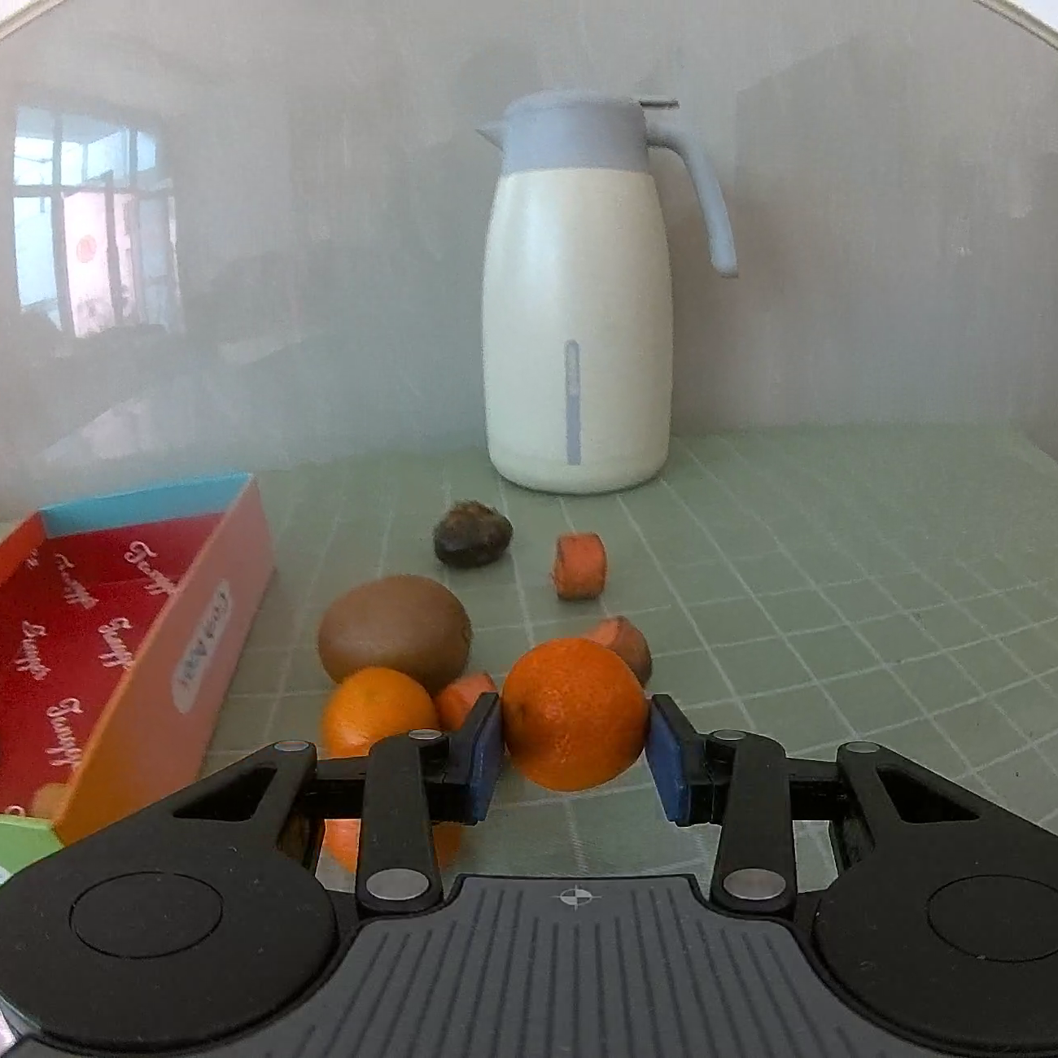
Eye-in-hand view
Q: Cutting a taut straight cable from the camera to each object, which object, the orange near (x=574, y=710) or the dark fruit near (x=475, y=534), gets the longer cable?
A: the dark fruit
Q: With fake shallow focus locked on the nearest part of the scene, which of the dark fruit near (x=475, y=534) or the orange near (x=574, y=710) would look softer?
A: the dark fruit
